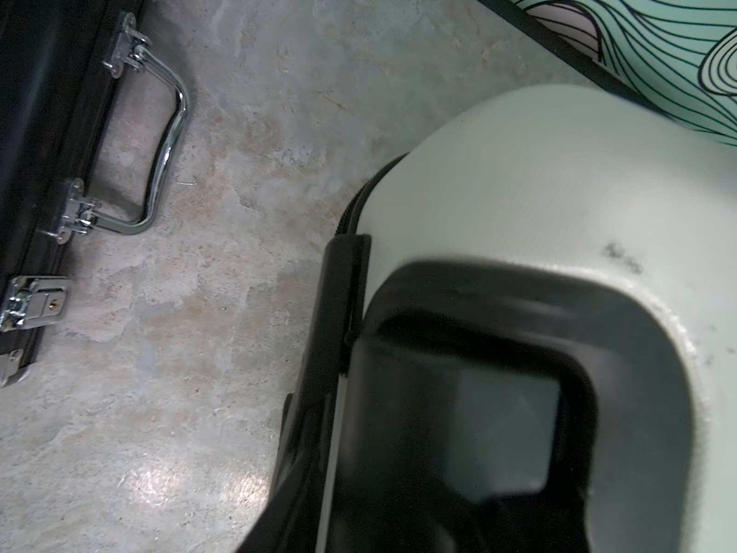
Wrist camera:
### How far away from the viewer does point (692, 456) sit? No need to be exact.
3 in

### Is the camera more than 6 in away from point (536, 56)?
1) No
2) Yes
2)

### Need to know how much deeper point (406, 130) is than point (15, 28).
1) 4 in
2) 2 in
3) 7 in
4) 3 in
1)

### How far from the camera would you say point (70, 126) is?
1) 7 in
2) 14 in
1)

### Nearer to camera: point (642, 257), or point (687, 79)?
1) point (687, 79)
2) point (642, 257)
2)

